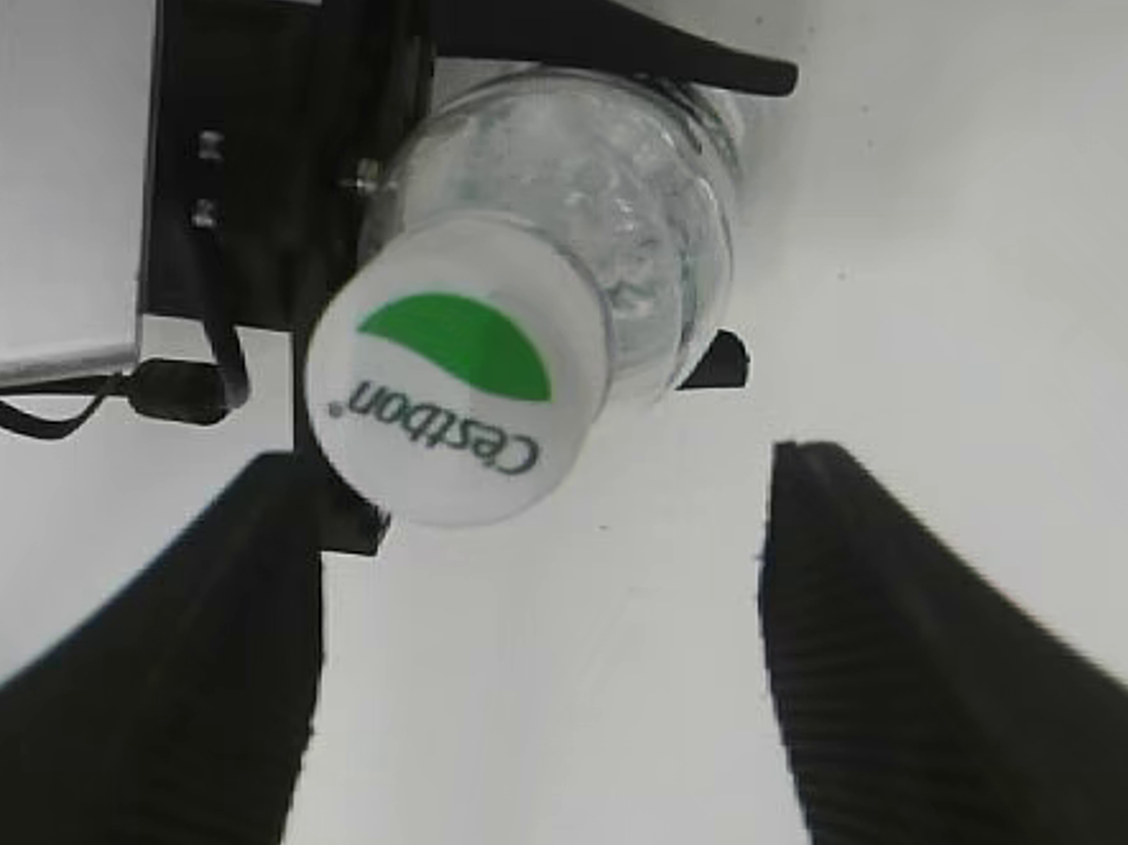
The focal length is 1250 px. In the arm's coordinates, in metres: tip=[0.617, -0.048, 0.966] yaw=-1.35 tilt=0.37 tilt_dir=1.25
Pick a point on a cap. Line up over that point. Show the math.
Cap: at (455, 368)
Going straight down, the gripper lands at: (649, 393)
Gap right in the picture ≈ -0.010 m
Gap up in the picture ≈ 0.016 m
Picture right, in the arm's axes = (cos(yaw), sin(yaw)) = (cos(-1.35), sin(-1.35)) = (0.219, -0.976)
Picture up, in the arm's axes = (-sin(yaw), cos(yaw)) = (0.976, 0.219)
Move = gap right × picture right + gap up × picture up = -0.010 × (0.219, -0.976) + 0.016 × (0.976, 0.219) = (0.013, 0.013) m
New position = tip + move = (0.617, -0.048) + (0.013, 0.013) = (0.630, -0.035) m
Length of the move = √(0.013² + 0.013²) = 0.018 m
Lined up before the move (within 0.02 m)? 0.018 < 0.02, so yes
